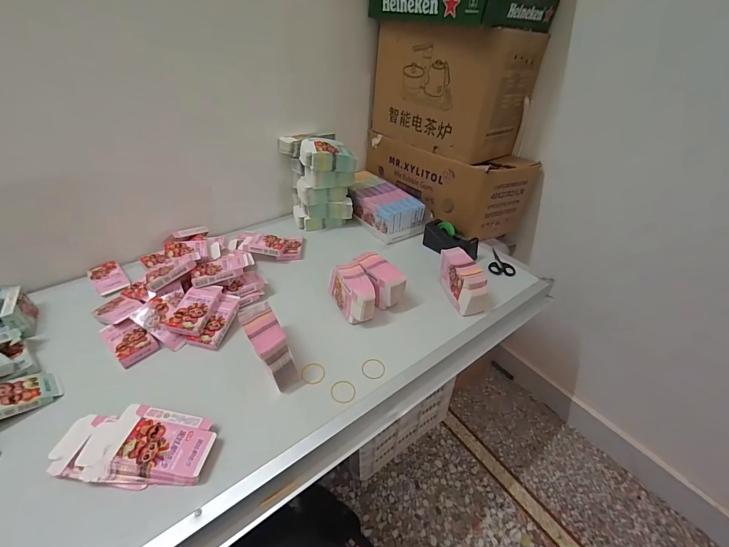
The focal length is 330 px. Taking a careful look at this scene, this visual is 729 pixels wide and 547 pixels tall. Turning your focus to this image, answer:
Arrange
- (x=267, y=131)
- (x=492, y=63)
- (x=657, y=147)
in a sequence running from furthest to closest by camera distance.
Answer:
(x=267, y=131), (x=492, y=63), (x=657, y=147)

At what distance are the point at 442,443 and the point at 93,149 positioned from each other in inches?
56.40

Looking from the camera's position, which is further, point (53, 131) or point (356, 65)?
point (356, 65)

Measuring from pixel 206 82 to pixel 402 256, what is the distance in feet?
2.756

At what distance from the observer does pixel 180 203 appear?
3.431 ft

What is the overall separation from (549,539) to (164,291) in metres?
1.290

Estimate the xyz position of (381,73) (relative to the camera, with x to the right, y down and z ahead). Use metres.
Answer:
(0.053, -0.632, 1.044)

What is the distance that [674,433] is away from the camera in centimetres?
102.5

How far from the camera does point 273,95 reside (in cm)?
114.2

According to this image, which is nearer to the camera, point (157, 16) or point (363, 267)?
point (363, 267)

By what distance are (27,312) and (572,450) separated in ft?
5.557

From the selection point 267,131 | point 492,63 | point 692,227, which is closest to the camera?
point 692,227

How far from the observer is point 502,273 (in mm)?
887

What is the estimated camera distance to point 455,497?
3.514ft

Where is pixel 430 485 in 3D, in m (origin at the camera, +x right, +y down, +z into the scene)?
(0.218, 0.701, 1.092)

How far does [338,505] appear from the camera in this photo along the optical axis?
3.304 feet

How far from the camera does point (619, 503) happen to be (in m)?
1.103

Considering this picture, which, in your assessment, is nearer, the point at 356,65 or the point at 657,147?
the point at 657,147

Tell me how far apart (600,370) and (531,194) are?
66.7cm

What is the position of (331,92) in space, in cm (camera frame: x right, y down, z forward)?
(-11.4, -62.4, 114.1)

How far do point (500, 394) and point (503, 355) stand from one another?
183 millimetres

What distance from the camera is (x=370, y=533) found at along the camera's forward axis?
985 millimetres

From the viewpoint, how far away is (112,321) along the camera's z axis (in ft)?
2.216
